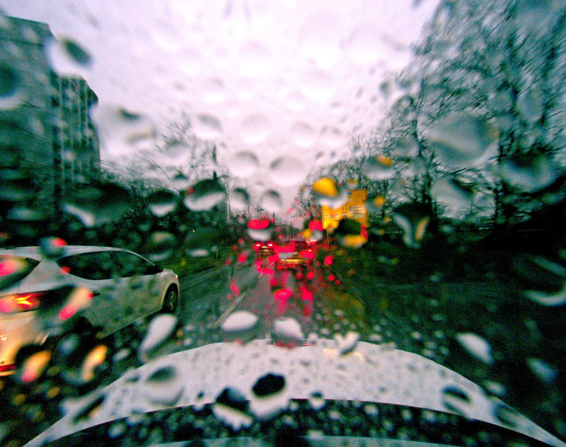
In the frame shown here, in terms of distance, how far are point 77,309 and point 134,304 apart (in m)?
1.22

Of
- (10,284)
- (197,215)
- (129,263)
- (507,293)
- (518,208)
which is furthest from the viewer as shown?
(197,215)

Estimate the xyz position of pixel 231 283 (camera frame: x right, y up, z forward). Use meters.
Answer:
(-1.83, -2.11, 9.21)

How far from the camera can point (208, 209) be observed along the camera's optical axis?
146 ft

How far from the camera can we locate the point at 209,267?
14846mm

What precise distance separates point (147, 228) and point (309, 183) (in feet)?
147

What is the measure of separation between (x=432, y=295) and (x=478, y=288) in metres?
1.47

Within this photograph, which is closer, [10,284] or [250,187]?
[10,284]

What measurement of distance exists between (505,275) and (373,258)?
7871 mm

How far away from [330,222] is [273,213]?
463 cm

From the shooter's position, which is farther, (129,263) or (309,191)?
(309,191)

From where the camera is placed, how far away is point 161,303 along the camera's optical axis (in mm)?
4974

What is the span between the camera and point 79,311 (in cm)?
311

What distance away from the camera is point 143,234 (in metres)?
50.6

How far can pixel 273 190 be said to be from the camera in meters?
21.1

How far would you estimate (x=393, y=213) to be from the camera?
1977 centimetres

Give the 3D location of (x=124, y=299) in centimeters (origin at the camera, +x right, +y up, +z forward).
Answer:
(-240, -114, 392)

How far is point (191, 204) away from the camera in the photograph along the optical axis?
3624cm

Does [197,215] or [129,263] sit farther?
[197,215]

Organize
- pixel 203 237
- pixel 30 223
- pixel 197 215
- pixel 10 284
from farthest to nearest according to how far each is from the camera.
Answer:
pixel 203 237 → pixel 197 215 → pixel 30 223 → pixel 10 284

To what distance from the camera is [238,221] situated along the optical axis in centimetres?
6552

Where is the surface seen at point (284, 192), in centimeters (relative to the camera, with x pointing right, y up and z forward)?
(10, 242, 2108)

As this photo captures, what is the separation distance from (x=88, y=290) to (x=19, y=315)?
867 mm
